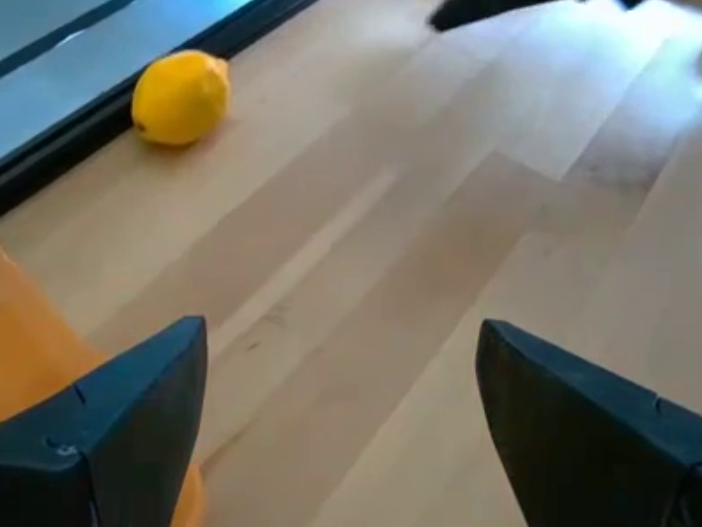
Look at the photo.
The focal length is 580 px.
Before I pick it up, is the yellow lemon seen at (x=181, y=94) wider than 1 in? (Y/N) Y
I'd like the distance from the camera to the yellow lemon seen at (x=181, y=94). 34.6 cm
